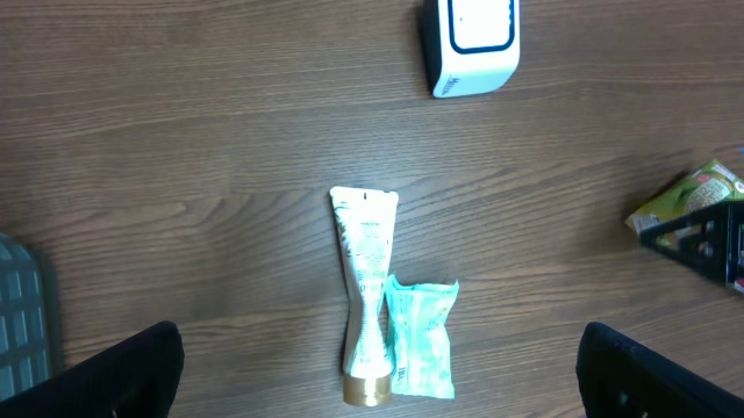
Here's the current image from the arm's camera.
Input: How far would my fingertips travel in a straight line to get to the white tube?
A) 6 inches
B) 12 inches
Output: B
